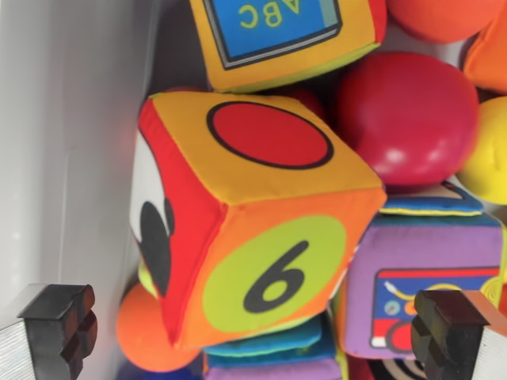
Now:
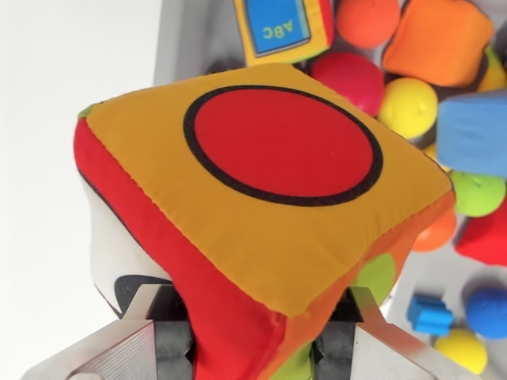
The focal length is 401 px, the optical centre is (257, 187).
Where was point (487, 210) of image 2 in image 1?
out of view
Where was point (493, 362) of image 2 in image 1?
out of view
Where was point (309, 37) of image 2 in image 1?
[337, 26]
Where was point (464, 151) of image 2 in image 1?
out of view
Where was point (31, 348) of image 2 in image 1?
out of view
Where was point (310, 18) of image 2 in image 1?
out of view
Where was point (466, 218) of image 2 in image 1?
out of view
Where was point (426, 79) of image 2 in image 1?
out of view
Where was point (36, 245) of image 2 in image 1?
out of view
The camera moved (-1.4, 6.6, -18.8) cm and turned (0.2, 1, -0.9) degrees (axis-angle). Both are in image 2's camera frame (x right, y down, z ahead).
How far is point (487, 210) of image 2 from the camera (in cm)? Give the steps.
Match in image 1: out of view, so can't triangulate
Depth by eye ~ 43.0 cm
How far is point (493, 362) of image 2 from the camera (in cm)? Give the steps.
Match in image 1: out of view, so can't triangulate
Depth by eye ~ 55.6 cm
